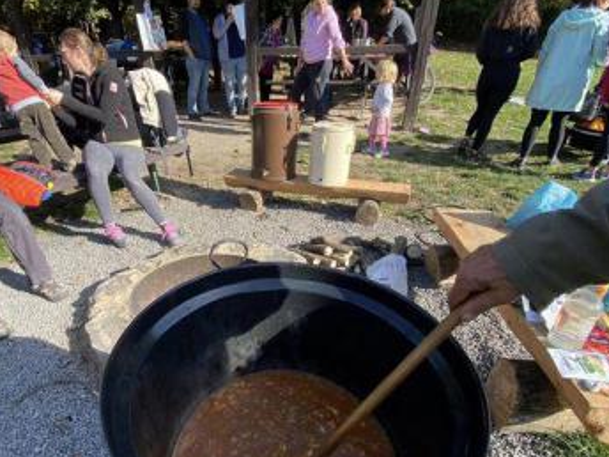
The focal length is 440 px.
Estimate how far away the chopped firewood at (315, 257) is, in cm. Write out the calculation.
Edges: (298, 254), (337, 265)
Physical size ~ 31.0 cm
Size in pixels = sqrt((337 - 298)**2 + (265 - 254)**2) = 41 px
Depth = focal length * physical size / size in pixels = 440 * 31.0 / 41 = 332.7 cm
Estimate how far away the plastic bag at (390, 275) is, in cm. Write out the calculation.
Edges: (402, 255), (402, 295)
Physical size ~ 30.7 cm
Size in pixels = 295 - 255 = 40 px
Depth = focal length * physical size / size in pixels = 440 * 30.7 / 40 = 337.7 cm
